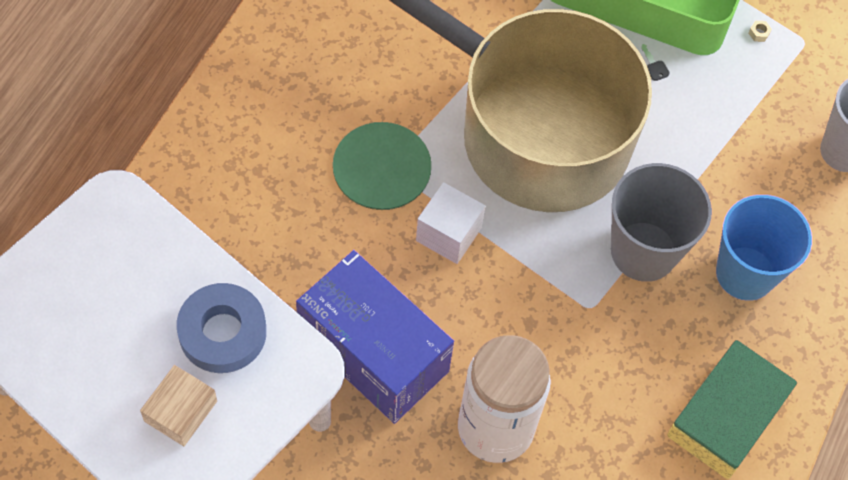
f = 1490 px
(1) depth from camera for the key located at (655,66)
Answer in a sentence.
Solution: The camera sees the key located at (655,66) at a depth of 1.49 meters.
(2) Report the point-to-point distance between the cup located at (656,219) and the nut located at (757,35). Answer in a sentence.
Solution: The Euclidean distance from the cup located at (656,219) to the nut located at (757,35) measures 0.24 meters.
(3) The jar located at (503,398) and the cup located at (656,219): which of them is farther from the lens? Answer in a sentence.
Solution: As for the jar located at (503,398) and the cup located at (656,219), the farther away is the cup.
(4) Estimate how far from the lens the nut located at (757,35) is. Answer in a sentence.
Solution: From the lens, the nut located at (757,35) is about 1.51 meters away.
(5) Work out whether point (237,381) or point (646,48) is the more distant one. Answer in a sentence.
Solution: In terms of distance to the camera, between point (237,381) and point (646,48) the larger belongs to point (646,48).
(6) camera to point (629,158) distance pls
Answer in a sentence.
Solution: The range from the camera to point (629,158) is 1.40 meters.
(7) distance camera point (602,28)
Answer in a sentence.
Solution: The camera sees point (602,28) at a depth of 1.41 meters.
